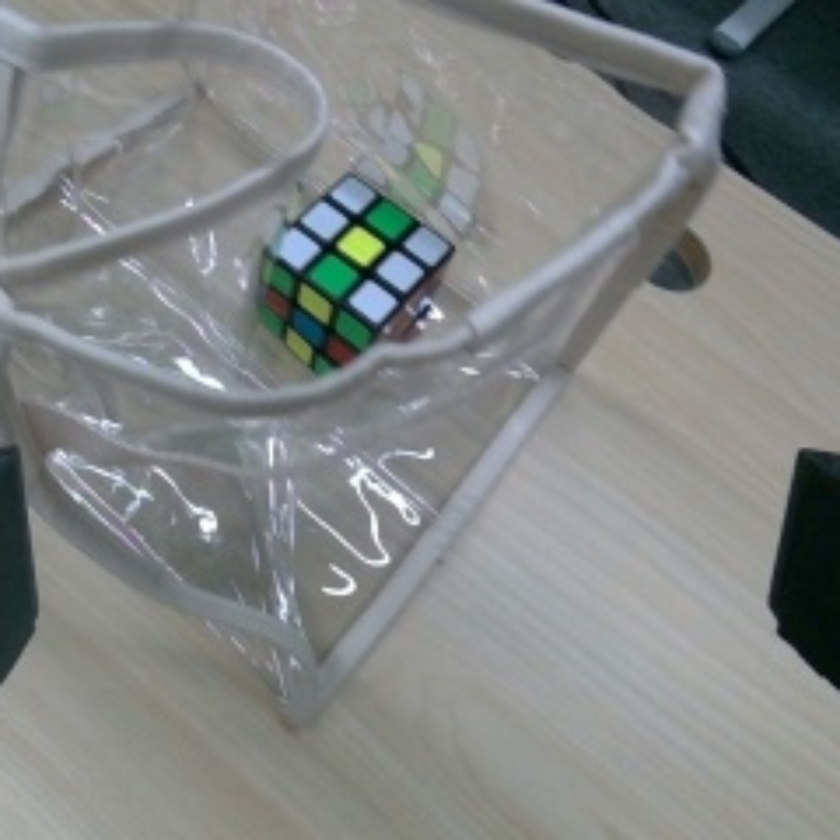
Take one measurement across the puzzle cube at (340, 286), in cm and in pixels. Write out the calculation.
Physical size ≈ 7.5 cm
Opposite edges: (294, 352), (398, 206)
Apparent size = √((398 − 294)² + (352 − 206)²) = 179 px
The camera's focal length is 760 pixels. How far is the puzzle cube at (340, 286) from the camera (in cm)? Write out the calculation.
Depth = focal length × physical size / apparent size = 760 × 7.5 / 179 = 31.8 cm
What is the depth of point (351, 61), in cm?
42.1
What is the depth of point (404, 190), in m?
0.388
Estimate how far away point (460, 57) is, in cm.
43.7
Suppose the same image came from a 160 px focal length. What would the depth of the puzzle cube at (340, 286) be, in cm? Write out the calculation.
Depth = focal length × physical size / apparent size = 160 × 7.5 / 179 = 6.7 cm
